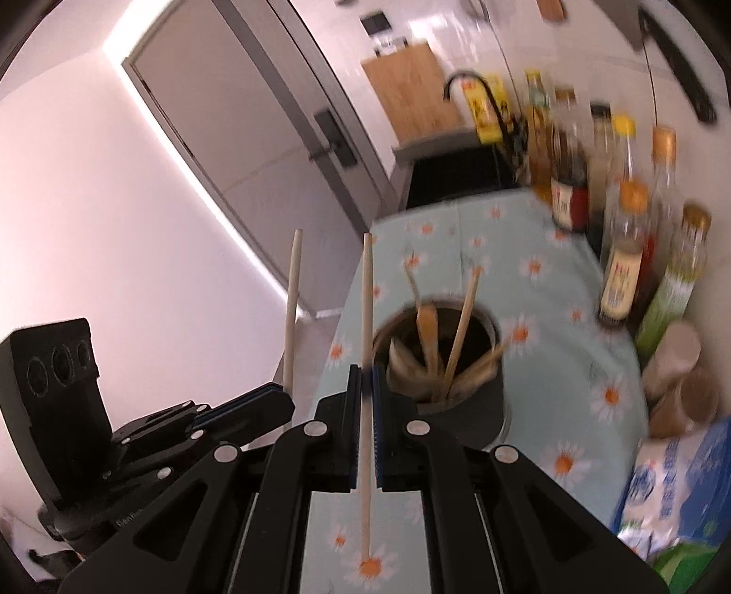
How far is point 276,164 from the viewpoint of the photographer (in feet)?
3.890

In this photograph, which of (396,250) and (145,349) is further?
(145,349)

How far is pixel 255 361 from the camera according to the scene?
5.297 ft

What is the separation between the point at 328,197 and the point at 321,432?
4.326 ft

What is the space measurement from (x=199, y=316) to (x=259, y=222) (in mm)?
606

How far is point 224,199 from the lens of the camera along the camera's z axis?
1372 millimetres

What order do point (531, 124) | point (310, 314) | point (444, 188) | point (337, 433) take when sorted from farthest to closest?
point (310, 314) > point (444, 188) > point (531, 124) > point (337, 433)

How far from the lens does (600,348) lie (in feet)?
0.887

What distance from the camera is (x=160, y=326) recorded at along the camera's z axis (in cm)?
110.2

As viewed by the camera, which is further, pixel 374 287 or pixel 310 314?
pixel 310 314

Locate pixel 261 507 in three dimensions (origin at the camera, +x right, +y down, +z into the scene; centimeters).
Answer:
(-2.3, 4.7, 4.8)

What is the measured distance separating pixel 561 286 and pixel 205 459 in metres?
0.459

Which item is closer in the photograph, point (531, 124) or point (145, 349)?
point (531, 124)

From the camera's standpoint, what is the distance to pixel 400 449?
0.246ft

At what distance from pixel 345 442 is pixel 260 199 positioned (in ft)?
4.893

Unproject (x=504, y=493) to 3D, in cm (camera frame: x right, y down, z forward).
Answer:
(3.5, 4.9, 5.2)

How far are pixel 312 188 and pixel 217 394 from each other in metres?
1.177

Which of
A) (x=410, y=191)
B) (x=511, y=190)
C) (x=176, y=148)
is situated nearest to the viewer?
(x=511, y=190)

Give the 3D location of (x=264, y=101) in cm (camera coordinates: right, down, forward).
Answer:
(-42.6, -83.1, 94.7)

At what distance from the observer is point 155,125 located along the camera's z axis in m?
1.007

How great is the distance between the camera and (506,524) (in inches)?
1.80

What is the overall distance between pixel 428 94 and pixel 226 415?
1075mm

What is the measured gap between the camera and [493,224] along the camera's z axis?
52.7 centimetres
